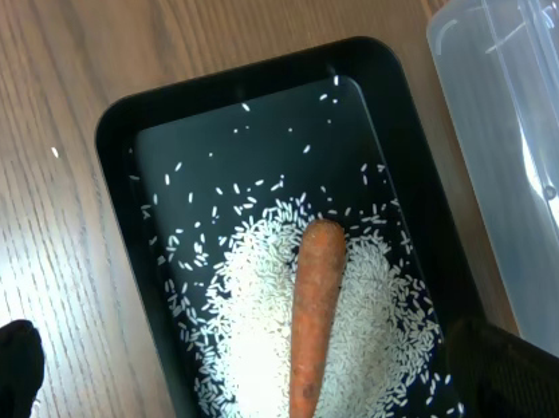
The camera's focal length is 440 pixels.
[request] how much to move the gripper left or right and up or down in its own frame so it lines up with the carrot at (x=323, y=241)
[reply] right: 4.9 centimetres, down: 7.1 centimetres
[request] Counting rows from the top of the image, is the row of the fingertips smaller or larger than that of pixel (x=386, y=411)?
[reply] smaller
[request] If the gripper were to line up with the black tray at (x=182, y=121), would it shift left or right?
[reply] left
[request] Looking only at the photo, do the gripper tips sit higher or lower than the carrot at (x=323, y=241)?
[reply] lower
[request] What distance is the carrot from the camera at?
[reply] 26.0 centimetres
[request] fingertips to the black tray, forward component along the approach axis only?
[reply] 20.0 centimetres
